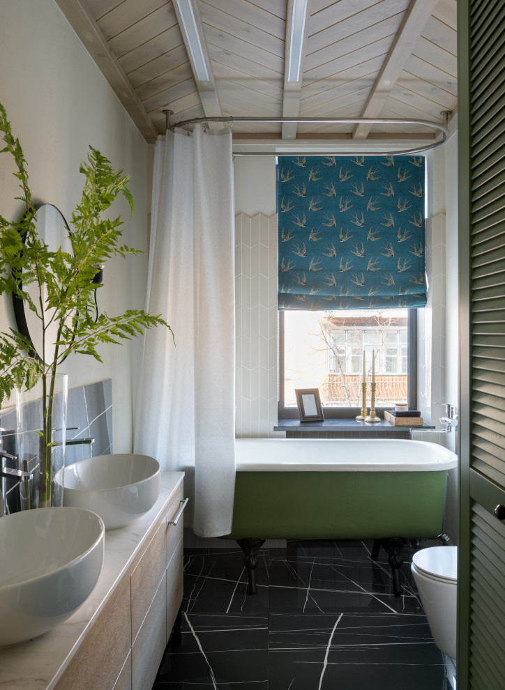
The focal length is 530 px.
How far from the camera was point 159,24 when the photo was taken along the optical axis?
7.29 ft

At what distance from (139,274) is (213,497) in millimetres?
1431

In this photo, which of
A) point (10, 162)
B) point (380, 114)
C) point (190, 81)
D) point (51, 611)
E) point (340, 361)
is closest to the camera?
point (51, 611)

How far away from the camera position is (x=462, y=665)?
1388 millimetres

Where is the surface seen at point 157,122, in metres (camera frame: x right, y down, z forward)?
(-0.59, -1.39, 3.28)

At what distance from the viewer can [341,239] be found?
367 cm

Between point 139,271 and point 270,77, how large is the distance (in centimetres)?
135

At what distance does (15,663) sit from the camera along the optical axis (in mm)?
1087

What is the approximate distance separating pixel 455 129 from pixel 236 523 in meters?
2.65

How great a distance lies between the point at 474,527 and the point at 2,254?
140 centimetres

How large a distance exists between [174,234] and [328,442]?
1.69 m

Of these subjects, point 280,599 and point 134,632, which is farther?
point 280,599

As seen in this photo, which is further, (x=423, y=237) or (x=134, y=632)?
(x=423, y=237)

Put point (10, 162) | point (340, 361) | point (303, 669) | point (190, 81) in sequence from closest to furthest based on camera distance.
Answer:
1. point (10, 162)
2. point (303, 669)
3. point (190, 81)
4. point (340, 361)

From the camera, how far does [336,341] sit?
152 inches

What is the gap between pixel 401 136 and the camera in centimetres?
357

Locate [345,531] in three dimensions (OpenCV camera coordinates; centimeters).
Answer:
(51, 103, 291)

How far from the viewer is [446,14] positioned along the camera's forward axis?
2.18 m

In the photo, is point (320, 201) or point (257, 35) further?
point (320, 201)

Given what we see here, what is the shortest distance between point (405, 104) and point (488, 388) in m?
2.43

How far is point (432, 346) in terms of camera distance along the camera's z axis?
11.8 feet

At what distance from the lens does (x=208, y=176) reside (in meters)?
2.91

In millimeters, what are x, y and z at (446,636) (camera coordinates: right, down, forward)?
(794, 1198, 2156)
